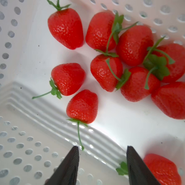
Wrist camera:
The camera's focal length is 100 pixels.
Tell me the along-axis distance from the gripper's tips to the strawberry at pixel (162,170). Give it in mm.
About 20 millimeters.

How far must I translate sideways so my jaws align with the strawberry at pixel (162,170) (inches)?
Right 3.1 inches.

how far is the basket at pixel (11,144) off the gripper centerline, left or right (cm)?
Left 14.0 centimeters.

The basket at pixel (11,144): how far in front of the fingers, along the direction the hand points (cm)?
About 4.2 centimeters.

